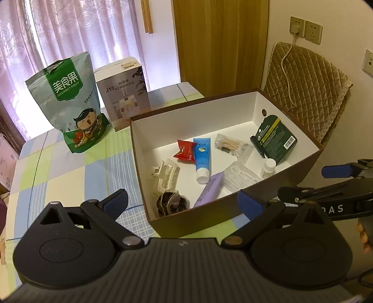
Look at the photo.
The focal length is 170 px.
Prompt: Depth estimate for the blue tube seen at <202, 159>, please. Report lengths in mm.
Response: 390 mm, roughly.

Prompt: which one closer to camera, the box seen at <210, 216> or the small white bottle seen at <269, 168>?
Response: The box is the nearer one.

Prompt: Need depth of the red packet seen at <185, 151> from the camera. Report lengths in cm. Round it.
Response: Around 40 cm.

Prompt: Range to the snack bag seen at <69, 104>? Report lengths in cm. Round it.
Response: It's 38 cm away.

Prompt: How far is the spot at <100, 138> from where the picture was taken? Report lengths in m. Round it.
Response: Roughly 0.50 m.

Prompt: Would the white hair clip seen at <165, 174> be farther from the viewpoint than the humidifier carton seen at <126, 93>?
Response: No

